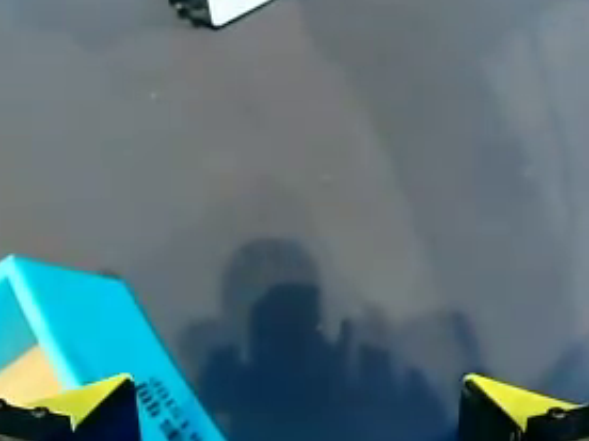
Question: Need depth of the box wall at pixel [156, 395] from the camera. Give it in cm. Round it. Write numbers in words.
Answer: twenty-four centimetres

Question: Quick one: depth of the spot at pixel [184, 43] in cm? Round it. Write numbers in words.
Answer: thirty-six centimetres

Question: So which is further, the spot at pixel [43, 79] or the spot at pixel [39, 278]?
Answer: the spot at pixel [43, 79]

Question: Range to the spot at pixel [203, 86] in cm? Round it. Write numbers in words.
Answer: thirty-five centimetres

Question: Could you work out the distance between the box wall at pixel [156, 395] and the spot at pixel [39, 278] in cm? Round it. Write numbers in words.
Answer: ten centimetres

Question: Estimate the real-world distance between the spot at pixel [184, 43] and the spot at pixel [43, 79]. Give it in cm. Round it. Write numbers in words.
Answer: fourteen centimetres

